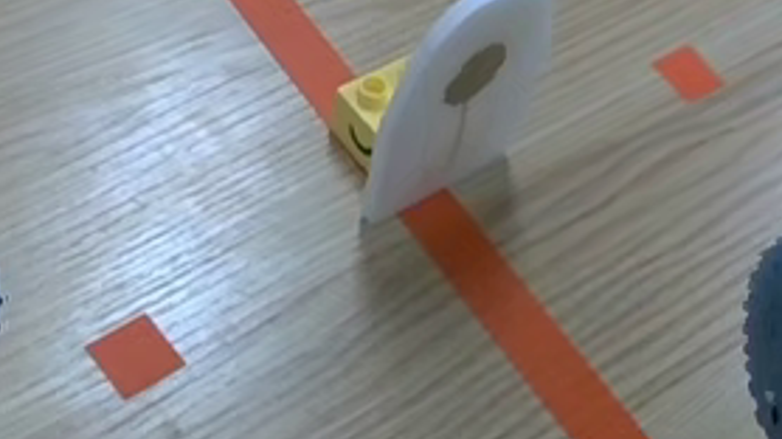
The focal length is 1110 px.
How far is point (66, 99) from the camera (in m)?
0.348
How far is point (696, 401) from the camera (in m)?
0.317
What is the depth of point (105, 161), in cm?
33.8
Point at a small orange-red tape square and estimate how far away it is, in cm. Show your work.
Position in the image: (136, 353)
Edges: (107, 374), (165, 335)
Size in the image = sqrt((165 - 107)^2 + (374 - 335)^2) = 70 px
Real size: about 1.9 cm
Depth = focal length * real size / size in the image = 1110 * 1.9 / 70 = 30.1 cm
